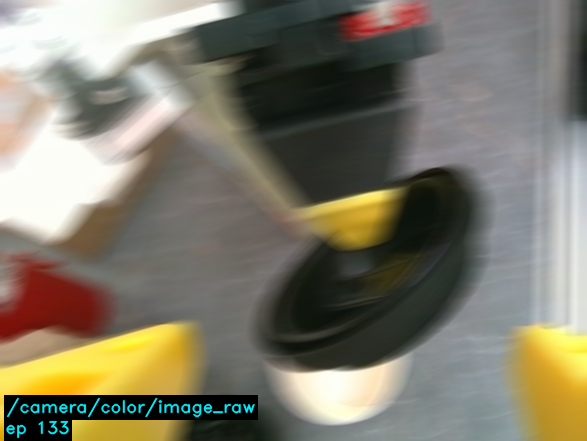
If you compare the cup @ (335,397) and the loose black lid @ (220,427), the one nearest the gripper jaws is the cup.
